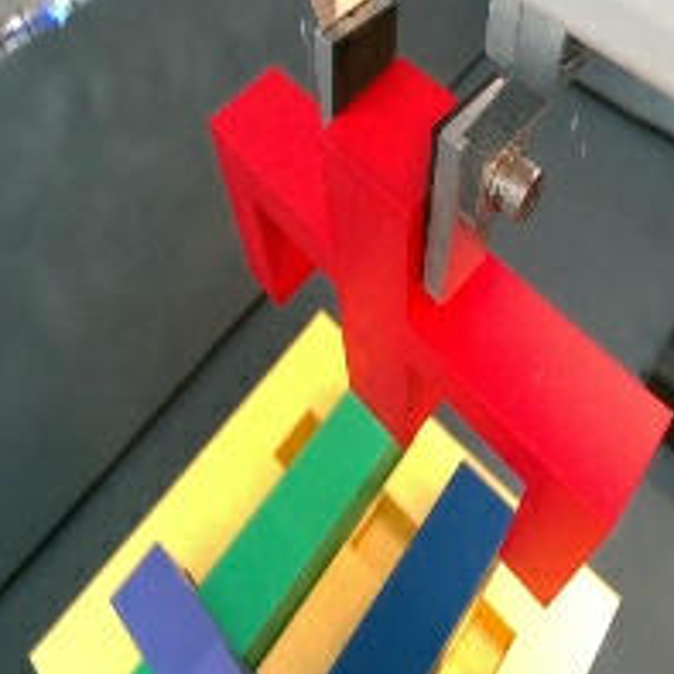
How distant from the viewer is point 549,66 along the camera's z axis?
3.97 inches

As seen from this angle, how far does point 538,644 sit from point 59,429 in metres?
0.33

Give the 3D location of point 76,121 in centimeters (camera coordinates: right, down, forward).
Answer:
(-18.3, -11.4, 38.3)

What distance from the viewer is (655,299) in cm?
42.7

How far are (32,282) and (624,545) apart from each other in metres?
0.42

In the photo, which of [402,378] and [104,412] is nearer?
[402,378]

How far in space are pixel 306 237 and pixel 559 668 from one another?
0.722 feet

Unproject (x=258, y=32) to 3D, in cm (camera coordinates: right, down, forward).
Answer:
(-6.5, -19.0, 44.4)

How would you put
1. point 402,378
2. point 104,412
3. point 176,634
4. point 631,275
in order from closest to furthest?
point 402,378 < point 176,634 < point 104,412 < point 631,275

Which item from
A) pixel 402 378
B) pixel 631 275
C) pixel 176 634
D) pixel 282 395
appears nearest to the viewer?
pixel 402 378

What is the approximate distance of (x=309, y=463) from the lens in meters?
0.31

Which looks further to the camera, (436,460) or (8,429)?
(8,429)

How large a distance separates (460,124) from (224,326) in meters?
0.35

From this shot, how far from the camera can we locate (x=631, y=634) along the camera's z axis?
0.33 m

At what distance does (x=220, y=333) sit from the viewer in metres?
0.44

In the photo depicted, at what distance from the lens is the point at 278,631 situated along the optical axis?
11.73 inches

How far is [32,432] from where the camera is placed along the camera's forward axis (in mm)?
377

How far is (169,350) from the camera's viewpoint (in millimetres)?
420

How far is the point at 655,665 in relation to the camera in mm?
316

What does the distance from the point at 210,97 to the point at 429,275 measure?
338 mm

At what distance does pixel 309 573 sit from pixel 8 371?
0.762 feet

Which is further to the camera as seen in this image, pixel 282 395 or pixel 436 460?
pixel 282 395

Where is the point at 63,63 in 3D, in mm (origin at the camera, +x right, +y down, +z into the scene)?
(-190, -143, 378)
